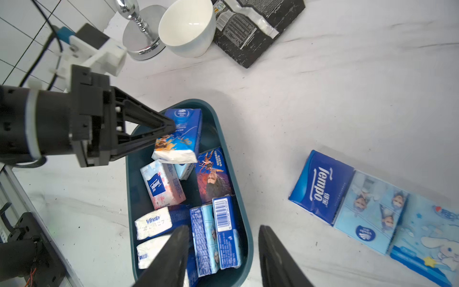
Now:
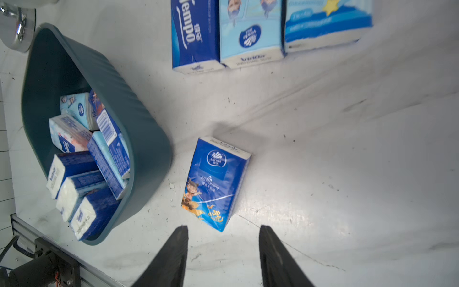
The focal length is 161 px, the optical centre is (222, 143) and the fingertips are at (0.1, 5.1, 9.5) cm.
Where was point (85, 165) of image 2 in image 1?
[180, 223]
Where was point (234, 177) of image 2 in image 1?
out of view
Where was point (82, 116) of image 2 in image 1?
[181, 166]
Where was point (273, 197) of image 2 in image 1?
out of view
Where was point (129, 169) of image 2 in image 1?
[232, 266]
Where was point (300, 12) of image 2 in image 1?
[408, 250]
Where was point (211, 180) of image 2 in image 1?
out of view
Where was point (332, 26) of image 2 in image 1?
[427, 274]
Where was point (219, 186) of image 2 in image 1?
out of view
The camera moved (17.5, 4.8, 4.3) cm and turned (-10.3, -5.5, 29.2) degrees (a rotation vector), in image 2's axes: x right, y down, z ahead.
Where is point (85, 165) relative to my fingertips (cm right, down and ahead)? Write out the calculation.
Match in image 1: (180, 223)
Lens distortion: small
With the camera's turn undone = (180, 223) rotated by (10.3, 5.5, -29.2) degrees = (232, 196)
Disparity in x = 232 - 85 = 147 px
Pixels from centre = 232 - 222 = 10 px
Depth = (focal length * move right - pixels from centre * move ahead) / disparity = (161 * 17.5 - 10 * 4.3) / 147 = (2817.5 - 43) / 147 = 2774.5 / 147 = 18.9 cm
Right of the camera: about -16.1 cm
Down from the camera: about 2.4 cm
From the fingertips = (right, down, depth) - fingertips = (-16.1, 2.4, 18.9) - (0.1, 5.1, 9.5) = (-16.2, -2.7, 9.4) cm
If I closed now, would that point be between the fingertips? no
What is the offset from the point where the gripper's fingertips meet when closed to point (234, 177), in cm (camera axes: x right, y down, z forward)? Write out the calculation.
Match in image 1: out of view, so can't triangulate
Depth: about 13.8 cm
Right of the camera: about 1.0 cm
Down from the camera: about 2.7 cm
From the fingertips = (right, down, depth) - fingertips = (1.0, 2.7, 13.8) - (0.1, 5.1, 9.5) = (0.9, -2.4, 4.3) cm
If I closed now, would that point be between the fingertips? no
